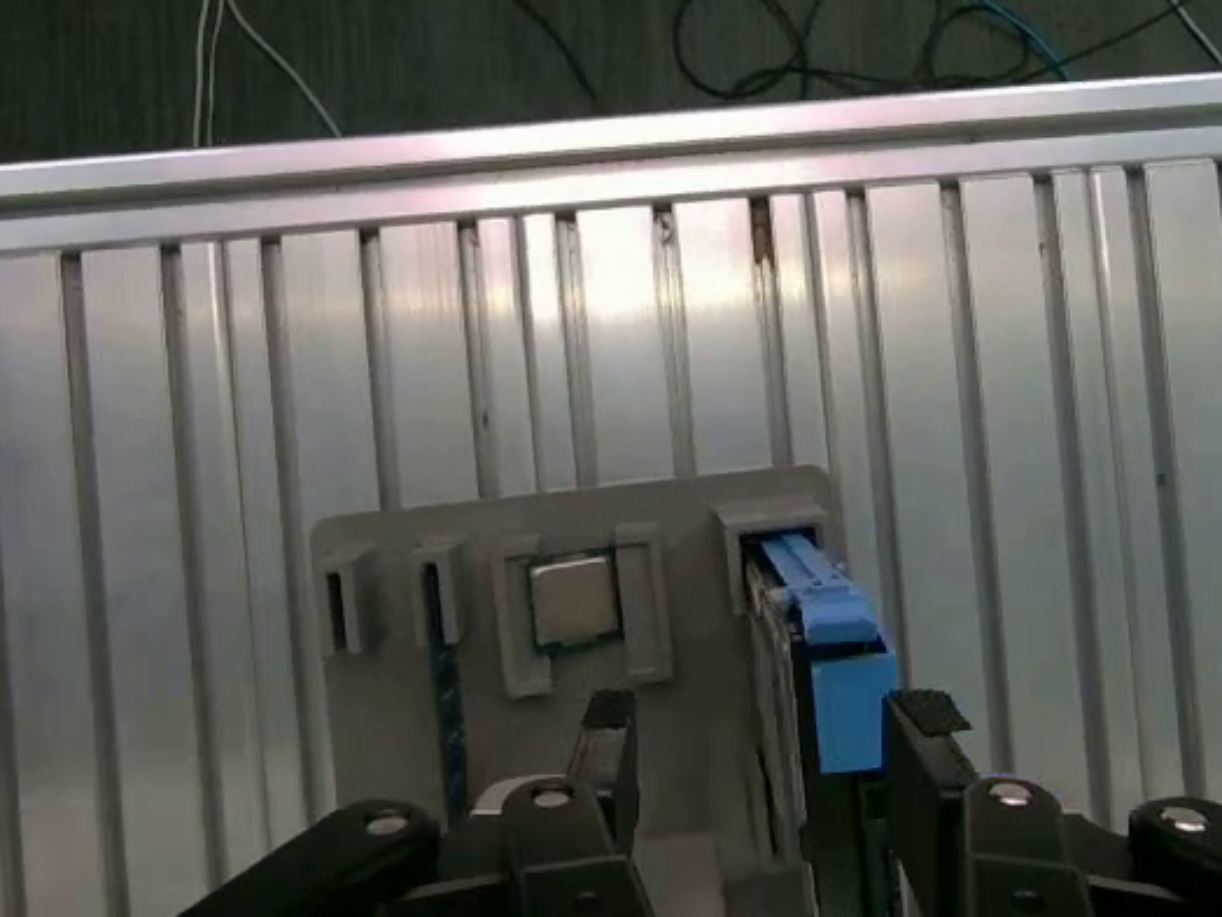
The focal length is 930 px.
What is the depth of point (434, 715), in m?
0.337
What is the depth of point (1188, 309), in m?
0.389
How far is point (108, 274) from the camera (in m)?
0.371
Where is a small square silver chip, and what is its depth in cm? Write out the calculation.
Pixel: (577, 603)
Edge pixels: (569, 559), (579, 645)
Span in pixels = sqrt((579 - 569)^2 + (645 - 559)^2) = 87 px
Actual span ≈ 3.4 cm
Depth = focal length * actual span / span in pixels = 930 * 3.4 / 87 = 36.3 cm
